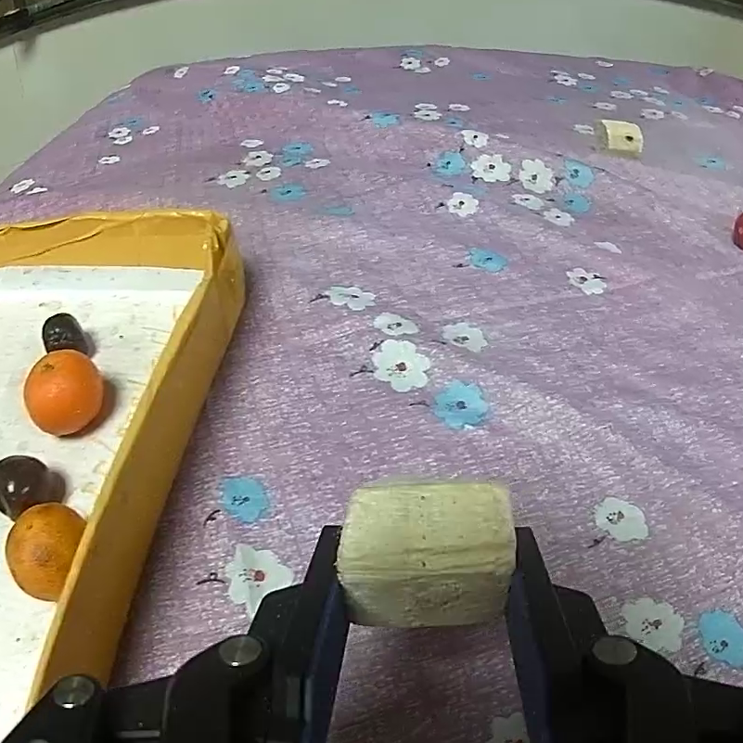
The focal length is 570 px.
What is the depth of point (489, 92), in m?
0.47
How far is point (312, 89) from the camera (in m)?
0.46
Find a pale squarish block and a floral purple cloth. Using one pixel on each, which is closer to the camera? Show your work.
Pale squarish block: pixel (427, 563), depth ≈ 9.2 cm
Floral purple cloth: pixel (620, 362), depth ≈ 22.4 cm
Comparison: 9.2 < 22.4
Closer to the camera: pale squarish block
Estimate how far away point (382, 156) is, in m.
0.36
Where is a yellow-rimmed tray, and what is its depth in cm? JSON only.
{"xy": [137, 417], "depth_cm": 15.0}
